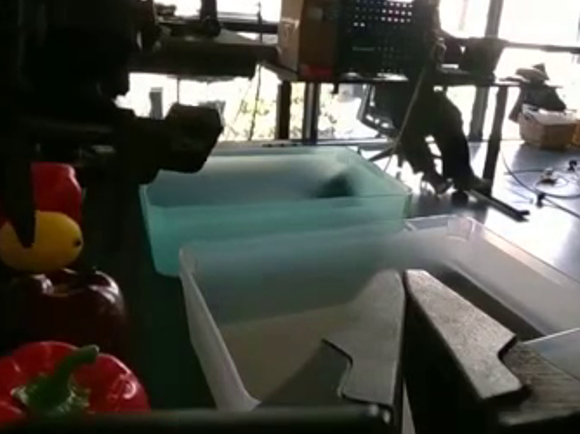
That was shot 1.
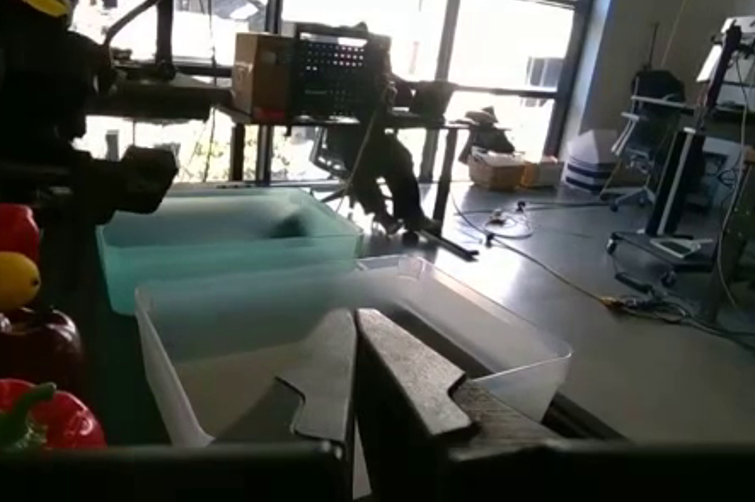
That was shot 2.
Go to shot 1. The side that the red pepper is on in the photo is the left.
